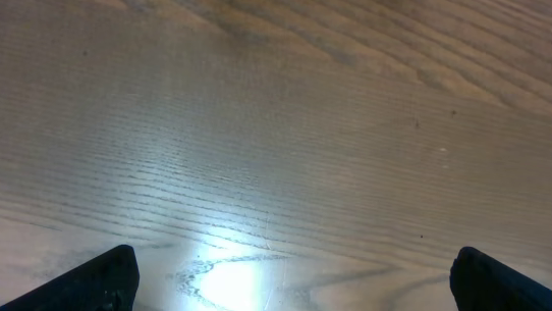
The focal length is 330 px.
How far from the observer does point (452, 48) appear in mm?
287

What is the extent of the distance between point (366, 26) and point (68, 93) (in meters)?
0.238

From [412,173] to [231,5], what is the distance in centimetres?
22.0

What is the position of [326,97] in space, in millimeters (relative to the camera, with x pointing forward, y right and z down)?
(280, 43, -50)

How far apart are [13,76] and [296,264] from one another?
0.893 feet

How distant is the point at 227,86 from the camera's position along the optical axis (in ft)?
0.873

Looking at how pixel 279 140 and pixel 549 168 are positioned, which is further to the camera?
pixel 549 168

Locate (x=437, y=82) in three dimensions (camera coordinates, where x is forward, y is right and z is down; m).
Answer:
(0.292, 0.147, -0.067)

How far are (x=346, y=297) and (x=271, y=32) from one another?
0.264 metres

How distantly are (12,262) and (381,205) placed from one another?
317mm

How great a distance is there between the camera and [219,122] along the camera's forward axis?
0.272m

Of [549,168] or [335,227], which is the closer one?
[335,227]

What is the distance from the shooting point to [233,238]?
0.300m

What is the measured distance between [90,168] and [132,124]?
1.91 inches

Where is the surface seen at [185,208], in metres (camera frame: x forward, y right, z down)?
(0.286, -0.076, 0.045)

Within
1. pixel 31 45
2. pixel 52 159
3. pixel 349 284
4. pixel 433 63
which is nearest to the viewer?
pixel 31 45

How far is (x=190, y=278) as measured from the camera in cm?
30.3

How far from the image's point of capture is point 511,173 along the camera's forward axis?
33.0 cm

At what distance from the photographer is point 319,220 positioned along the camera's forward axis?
308 millimetres

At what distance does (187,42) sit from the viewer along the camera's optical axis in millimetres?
254

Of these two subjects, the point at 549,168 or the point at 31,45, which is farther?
the point at 549,168

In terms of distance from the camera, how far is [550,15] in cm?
29.4

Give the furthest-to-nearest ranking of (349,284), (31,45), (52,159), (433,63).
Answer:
(349,284) > (433,63) > (52,159) > (31,45)
